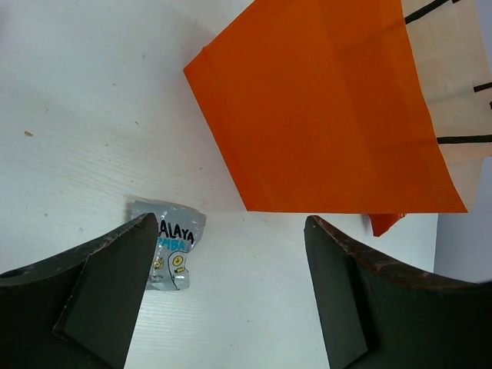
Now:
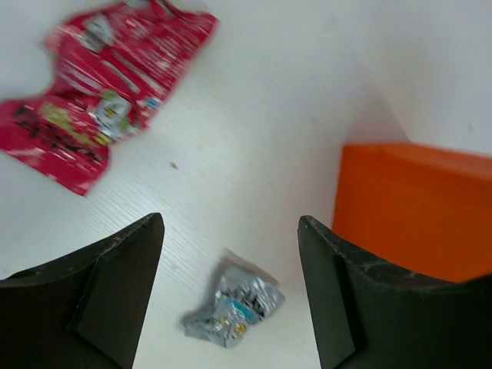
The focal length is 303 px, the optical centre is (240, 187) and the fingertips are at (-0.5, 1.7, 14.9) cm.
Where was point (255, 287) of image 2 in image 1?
[172, 217]
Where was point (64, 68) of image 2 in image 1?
out of view
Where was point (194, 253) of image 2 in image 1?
[94, 209]
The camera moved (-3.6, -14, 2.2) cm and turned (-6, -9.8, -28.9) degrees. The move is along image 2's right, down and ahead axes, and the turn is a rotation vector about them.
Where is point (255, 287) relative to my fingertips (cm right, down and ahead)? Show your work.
Match in image 1: (172, 217)
Lens distortion: small
With the camera's turn undone = (172, 217) rotated by (6, 9.8, 28.9) degrees = (225, 163)
Shift in y = 163 - 287 = -124 px
Pixels from centre = 163 - 187 = -24 px
Depth = (focal length × move down - pixels from centre × move ahead) / shift = (303 × (-14) - (-24) × 2.2) / (-124) = (-4242 - (-52.8)) / (-124) = -4189.2 / (-124) = 33.8 cm
Right of the camera = (x - centre x) × depth / focal length = (255 - 240) × 33.8 / 303 = 1.7 cm
Down from the camera = (y - centre y) × depth / focal length = (287 - 187) × 33.8 / 303 = 11.2 cm
Offset = (right, down, depth) - fingertips = (1.7, 11.2, 33.8) - (-0.5, 1.7, 14.9) = (2.2, 9.5, 18.9) cm
Between the fingers? no
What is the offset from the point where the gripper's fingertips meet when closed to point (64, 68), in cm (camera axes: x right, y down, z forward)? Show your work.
Match in image 1: out of view, so can't triangulate
Depth by eye ≈ 21.7 cm
Right of the camera ≈ -12.8 cm
Down from the camera ≈ -8.7 cm
Offset = (right, down, depth) - fingertips = (-12.8, -8.7, 21.7) - (-0.5, 1.7, 14.9) = (-12.3, -10.4, 6.8) cm
Between the fingers? no
